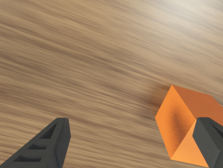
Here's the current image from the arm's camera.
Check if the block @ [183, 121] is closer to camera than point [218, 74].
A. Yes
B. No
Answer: A
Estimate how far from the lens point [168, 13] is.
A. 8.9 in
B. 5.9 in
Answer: B
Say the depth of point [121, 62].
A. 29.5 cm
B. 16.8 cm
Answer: B
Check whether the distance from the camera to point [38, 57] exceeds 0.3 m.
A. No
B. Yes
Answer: A
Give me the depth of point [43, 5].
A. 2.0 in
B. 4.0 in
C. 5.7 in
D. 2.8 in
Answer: C
